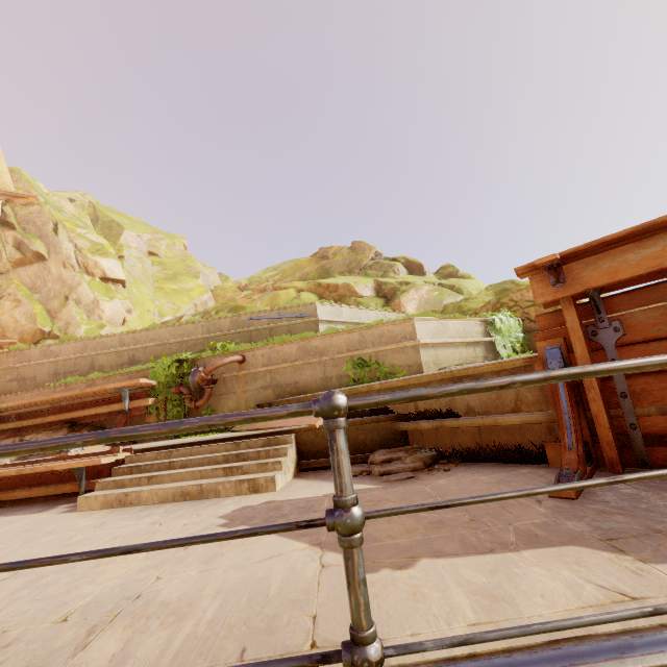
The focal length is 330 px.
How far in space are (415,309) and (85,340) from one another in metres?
13.3

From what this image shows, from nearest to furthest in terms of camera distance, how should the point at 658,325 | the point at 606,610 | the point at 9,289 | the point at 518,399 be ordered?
the point at 606,610 < the point at 658,325 < the point at 518,399 < the point at 9,289

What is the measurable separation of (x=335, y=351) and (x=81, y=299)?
1306cm

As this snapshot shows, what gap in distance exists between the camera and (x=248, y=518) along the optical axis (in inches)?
131

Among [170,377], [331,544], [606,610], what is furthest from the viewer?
[170,377]

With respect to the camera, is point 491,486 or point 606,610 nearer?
point 606,610

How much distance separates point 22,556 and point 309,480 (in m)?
2.99

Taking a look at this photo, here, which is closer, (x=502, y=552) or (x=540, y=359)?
(x=502, y=552)

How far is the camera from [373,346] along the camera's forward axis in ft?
24.7

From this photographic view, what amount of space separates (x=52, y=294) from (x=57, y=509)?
1285cm

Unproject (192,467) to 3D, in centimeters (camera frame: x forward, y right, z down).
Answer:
(517, -219, 208)

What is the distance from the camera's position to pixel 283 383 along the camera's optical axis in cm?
796

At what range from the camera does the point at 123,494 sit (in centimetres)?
466

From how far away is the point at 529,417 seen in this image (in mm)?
3881

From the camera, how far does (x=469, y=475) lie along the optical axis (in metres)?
3.77

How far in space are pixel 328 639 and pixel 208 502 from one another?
324 cm

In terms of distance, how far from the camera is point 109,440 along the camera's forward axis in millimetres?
1097

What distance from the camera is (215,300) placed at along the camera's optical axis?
23.4 m

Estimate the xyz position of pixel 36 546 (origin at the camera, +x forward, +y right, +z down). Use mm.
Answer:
(3359, -2987, 2147)

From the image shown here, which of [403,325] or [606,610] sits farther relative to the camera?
[403,325]

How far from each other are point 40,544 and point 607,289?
6396 millimetres

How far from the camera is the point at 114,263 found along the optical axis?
53.3 feet

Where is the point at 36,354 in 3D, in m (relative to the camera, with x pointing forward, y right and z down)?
(11.02, -9.80, 0.71)
